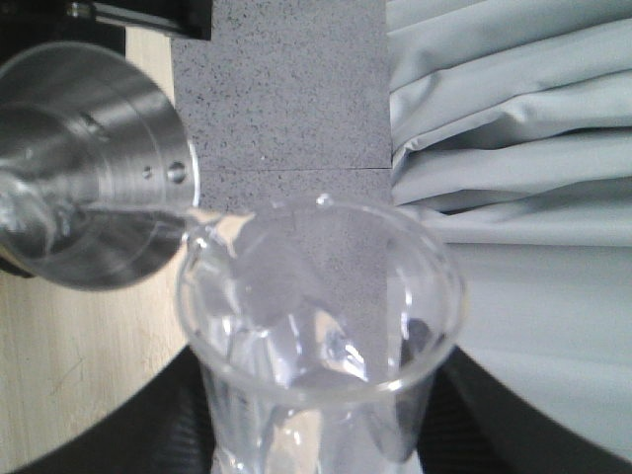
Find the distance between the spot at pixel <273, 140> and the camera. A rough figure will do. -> Around 37 cm.
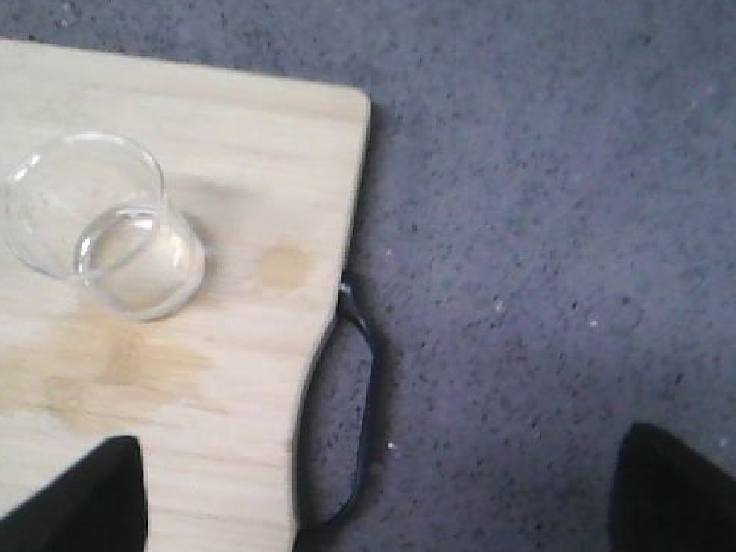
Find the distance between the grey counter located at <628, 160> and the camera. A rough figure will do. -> Around 31 cm.
